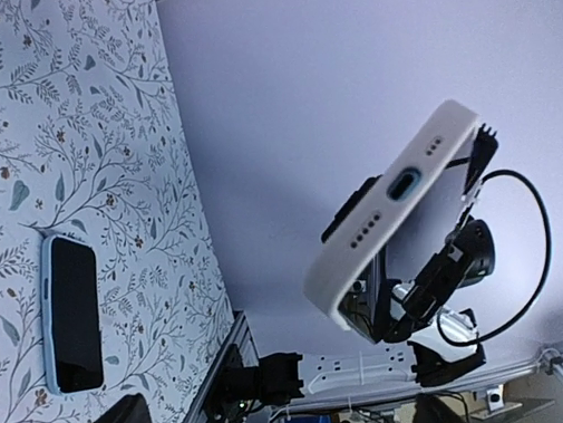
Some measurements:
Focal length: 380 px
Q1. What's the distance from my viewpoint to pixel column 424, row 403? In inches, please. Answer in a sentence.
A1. The range from the camera to pixel column 424, row 403 is 3.3 inches.

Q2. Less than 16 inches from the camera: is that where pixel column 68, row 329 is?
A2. yes

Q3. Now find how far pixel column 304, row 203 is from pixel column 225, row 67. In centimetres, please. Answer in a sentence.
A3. The segment joining pixel column 225, row 67 and pixel column 304, row 203 has a length of 31.9 centimetres.

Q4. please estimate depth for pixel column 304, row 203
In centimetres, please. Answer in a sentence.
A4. From where the picture was taken, pixel column 304, row 203 is about 76.4 centimetres away.

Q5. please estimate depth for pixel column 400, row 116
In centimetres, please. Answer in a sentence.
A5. Pixel column 400, row 116 is at a depth of 70.4 centimetres.

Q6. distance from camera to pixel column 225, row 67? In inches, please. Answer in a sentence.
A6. Looking through the camera, pixel column 225, row 67 is about 28.6 inches away.

